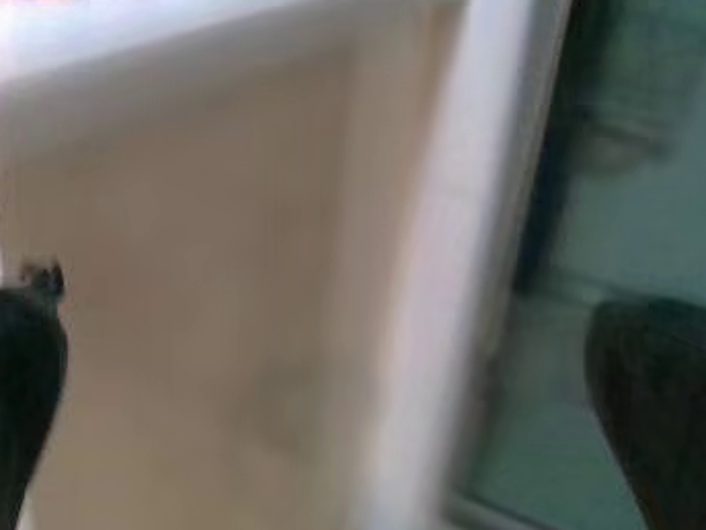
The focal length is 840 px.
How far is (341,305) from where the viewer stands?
2.784ft

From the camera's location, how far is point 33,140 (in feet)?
1.14

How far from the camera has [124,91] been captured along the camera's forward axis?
39.1 cm

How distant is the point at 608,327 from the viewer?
0.10 m

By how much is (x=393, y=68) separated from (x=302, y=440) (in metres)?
0.39

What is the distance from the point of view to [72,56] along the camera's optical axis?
0.36m

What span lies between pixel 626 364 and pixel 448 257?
864 millimetres

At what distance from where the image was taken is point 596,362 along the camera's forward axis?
10.4cm

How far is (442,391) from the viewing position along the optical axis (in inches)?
40.78

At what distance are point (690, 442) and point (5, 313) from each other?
6.7 centimetres

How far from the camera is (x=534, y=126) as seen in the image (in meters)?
0.92

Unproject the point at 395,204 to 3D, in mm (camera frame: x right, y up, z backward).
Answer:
(44, 65, -910)

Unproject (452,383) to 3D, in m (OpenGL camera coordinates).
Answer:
(0.118, -0.143, -1.043)

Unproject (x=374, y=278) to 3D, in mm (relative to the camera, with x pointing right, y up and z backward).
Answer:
(21, -14, -911)

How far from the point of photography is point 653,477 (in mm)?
91
